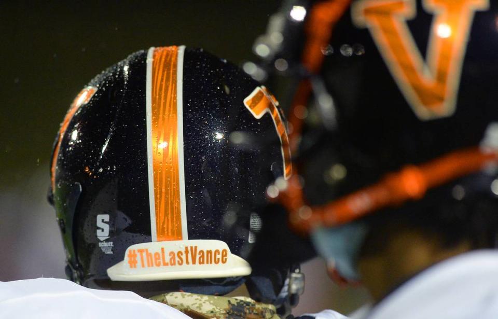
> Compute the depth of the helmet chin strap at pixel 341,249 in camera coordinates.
74.5 centimeters.
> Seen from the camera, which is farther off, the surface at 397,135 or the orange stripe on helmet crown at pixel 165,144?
The orange stripe on helmet crown at pixel 165,144.
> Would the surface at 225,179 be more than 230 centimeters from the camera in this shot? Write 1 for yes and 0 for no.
0
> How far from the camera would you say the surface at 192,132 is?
99.2 centimeters.
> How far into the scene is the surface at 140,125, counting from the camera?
99.6 centimeters.
